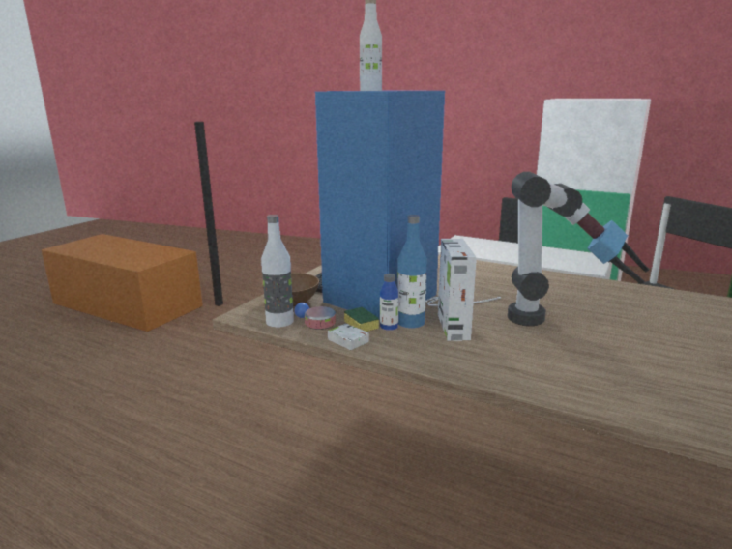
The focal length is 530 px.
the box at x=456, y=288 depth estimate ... 1.3 m
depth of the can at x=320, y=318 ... 1.4 m
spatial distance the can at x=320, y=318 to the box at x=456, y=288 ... 0.4 m
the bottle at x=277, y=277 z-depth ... 1.4 m
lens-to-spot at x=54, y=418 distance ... 2.2 m
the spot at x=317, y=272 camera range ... 1.9 m
